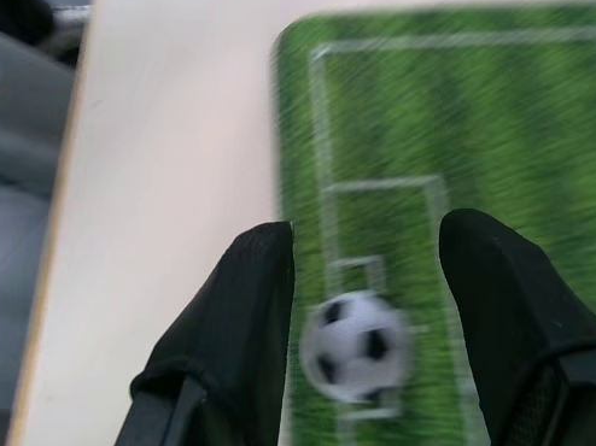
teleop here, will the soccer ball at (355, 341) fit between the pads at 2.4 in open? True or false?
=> True.
